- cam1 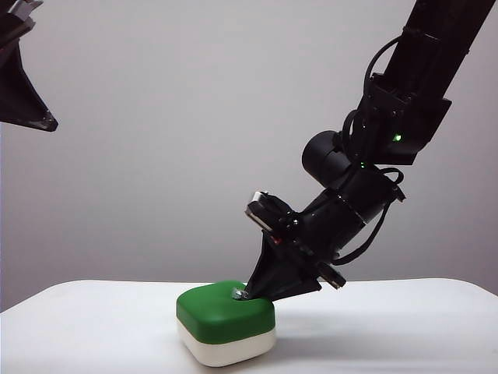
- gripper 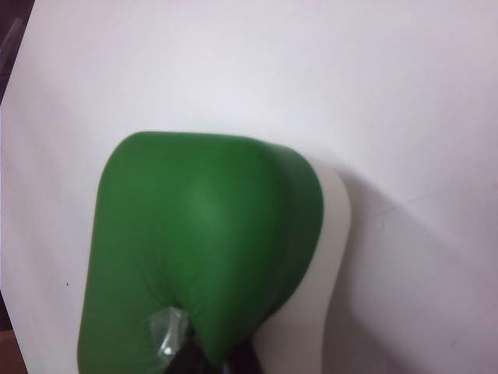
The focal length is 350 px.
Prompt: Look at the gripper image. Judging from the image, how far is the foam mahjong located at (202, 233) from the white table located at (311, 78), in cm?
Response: 8.7 cm

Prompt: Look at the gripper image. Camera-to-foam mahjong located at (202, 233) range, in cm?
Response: 9.2 cm

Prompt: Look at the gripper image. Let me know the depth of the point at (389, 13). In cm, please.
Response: 12.9 cm

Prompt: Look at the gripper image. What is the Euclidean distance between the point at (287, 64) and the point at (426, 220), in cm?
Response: 8.5 cm

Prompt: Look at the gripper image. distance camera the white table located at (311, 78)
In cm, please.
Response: 14.6 cm

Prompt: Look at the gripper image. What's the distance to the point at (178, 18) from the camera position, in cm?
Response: 20.1 cm

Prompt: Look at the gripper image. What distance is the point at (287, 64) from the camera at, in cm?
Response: 15.4 cm

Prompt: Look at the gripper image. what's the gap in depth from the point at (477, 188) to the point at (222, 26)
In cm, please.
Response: 7.1 cm

